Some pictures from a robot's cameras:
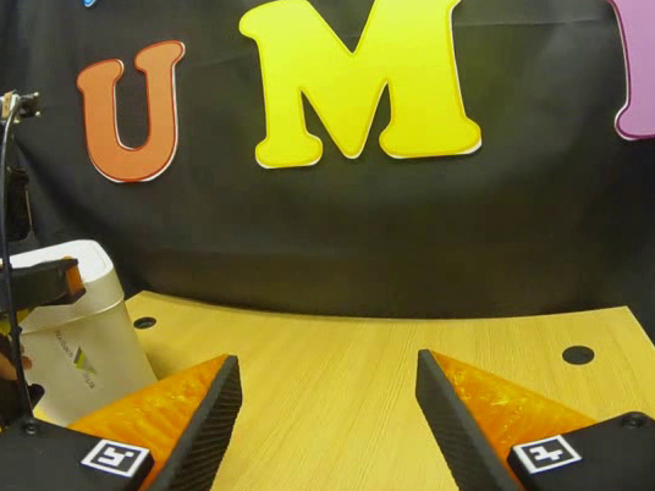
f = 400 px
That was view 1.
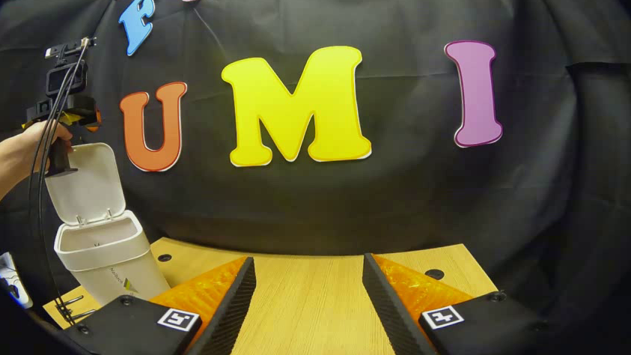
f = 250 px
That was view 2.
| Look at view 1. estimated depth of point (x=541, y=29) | 0.41 metres |
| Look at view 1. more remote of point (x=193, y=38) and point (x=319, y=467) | point (x=193, y=38) |
